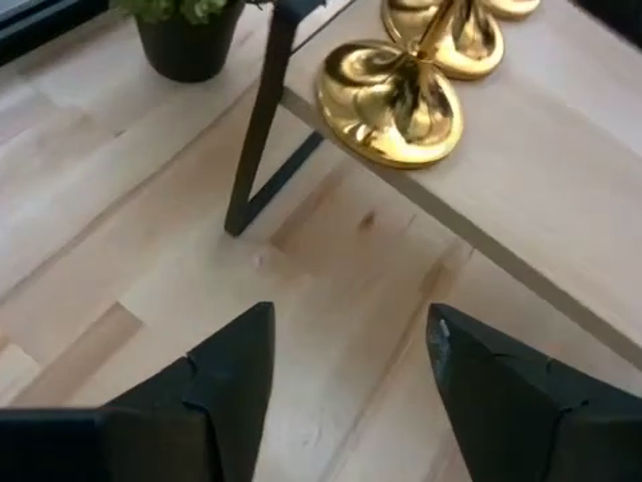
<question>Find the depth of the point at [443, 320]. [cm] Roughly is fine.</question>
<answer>Somewhere near 10 cm.</answer>
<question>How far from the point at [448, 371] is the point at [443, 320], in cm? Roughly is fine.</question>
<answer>About 1 cm, straight-line.</answer>
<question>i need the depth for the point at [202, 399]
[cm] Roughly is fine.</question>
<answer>6 cm.</answer>
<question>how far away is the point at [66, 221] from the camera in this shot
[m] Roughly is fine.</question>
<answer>Estimated at 0.31 m.</answer>
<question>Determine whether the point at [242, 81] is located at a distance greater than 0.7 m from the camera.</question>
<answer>no</answer>
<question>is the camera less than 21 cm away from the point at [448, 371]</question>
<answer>yes</answer>
